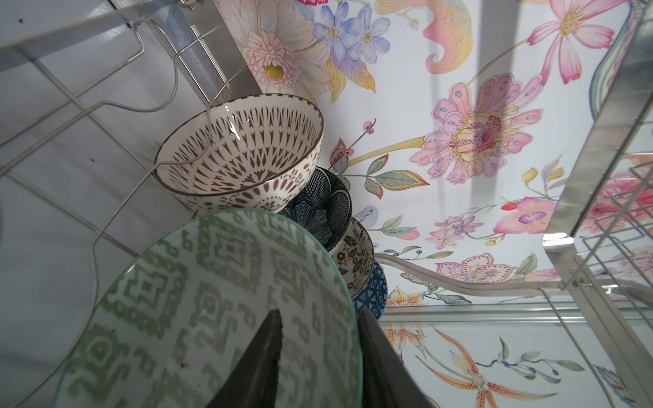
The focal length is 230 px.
[INFO] the point at x=332, y=267 camera range: 9 centimeters.
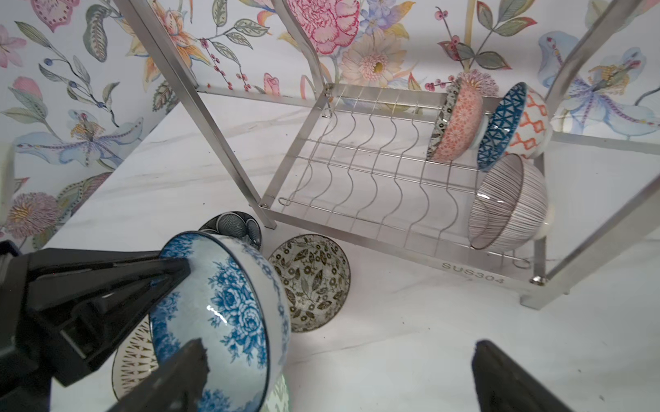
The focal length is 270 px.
[INFO] the point at x=105, y=150 camera range: 66 centimeters.
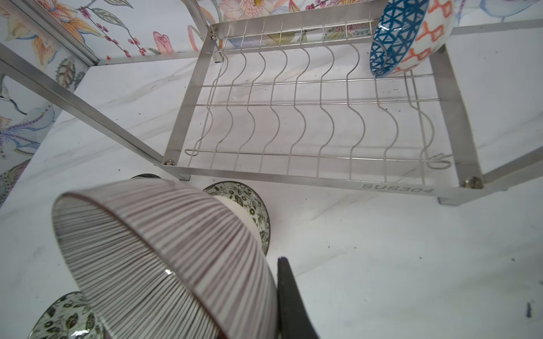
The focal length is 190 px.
[INFO] the point at x=349, y=289 camera range: 22 centimeters.
